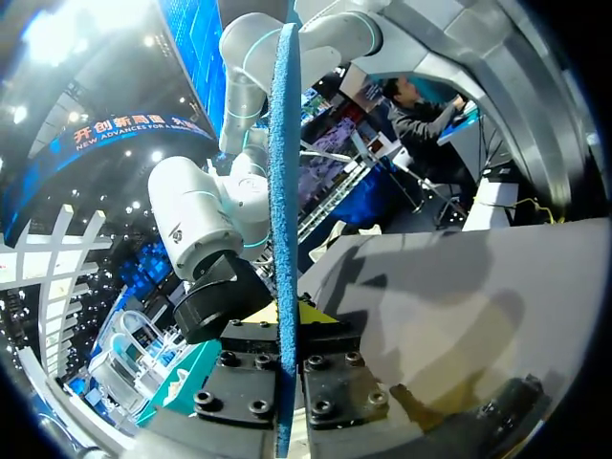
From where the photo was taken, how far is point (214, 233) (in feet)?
0.66

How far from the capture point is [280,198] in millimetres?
61

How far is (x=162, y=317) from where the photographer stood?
15.357ft

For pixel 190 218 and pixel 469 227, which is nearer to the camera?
pixel 190 218

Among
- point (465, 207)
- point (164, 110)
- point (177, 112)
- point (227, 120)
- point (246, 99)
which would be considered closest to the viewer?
point (246, 99)

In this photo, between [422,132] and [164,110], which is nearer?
[422,132]

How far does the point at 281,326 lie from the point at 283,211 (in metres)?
0.04

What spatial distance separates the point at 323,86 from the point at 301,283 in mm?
5701

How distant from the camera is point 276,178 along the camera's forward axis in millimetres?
60

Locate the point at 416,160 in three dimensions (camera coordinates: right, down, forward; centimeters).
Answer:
(81.5, -47.6, 117.8)

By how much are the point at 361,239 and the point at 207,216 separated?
57.0 centimetres

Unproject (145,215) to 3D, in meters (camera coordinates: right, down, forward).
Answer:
(-4.827, -0.416, 5.050)

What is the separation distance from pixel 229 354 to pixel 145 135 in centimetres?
502.4

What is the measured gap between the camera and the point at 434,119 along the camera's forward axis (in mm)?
906

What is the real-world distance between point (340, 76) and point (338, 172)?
376.4 centimetres

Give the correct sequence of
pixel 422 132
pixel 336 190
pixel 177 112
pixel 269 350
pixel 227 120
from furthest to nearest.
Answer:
pixel 177 112 → pixel 336 190 → pixel 422 132 → pixel 227 120 → pixel 269 350

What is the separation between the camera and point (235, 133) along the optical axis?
46.0 centimetres

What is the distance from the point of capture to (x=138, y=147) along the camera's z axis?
3249mm

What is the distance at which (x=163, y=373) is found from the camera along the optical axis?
3.17 metres

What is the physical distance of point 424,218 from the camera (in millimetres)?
1801

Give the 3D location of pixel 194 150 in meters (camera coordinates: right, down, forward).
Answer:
(-2.867, -2.150, 4.748)

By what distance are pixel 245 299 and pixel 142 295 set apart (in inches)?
276.35

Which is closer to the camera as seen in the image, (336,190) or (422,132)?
(422,132)
